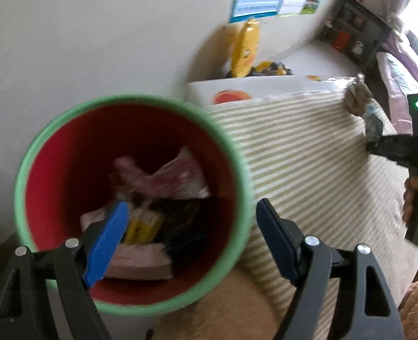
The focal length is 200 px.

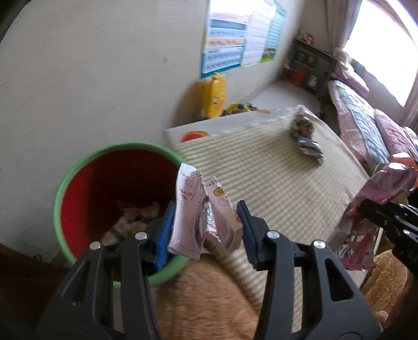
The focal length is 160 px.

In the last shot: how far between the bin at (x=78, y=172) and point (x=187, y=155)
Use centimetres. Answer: approx. 21.1 cm
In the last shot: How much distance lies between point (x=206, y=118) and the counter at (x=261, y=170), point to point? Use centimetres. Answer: approx. 52.2 cm
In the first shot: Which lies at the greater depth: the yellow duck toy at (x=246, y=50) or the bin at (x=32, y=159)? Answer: the yellow duck toy
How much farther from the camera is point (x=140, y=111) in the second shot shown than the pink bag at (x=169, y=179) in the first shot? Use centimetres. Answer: 21.3 cm
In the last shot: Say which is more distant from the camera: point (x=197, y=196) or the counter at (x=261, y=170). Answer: the counter at (x=261, y=170)
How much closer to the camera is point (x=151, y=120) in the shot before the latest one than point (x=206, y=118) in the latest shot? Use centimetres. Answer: 51.1 cm
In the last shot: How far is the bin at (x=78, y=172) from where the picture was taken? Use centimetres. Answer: approx. 21.9 cm
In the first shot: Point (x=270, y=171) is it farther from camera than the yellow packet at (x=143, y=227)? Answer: no
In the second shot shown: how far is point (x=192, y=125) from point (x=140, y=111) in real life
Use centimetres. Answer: approx. 25.2 cm
